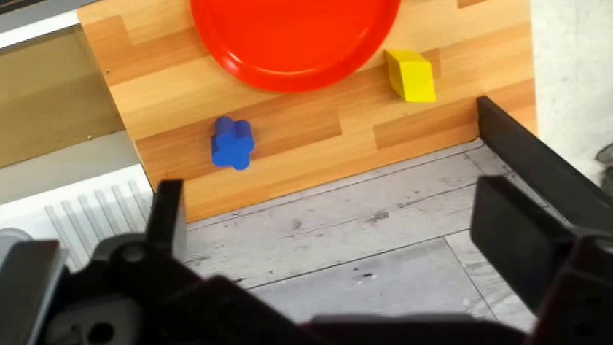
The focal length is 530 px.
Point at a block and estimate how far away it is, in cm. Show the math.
Position in the image: (407, 66)
Edges: (389, 79), (432, 72)
Span in pixels = √((432 - 389)² + (79 - 72)²) = 44 px
Real span ≈ 3.6 cm
Distance from the camera = focal length × real span / span in pixels = 530 × 3.6 / 44 = 43.4 cm
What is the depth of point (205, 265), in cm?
50.2
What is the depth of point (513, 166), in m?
0.460
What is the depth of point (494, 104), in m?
0.485
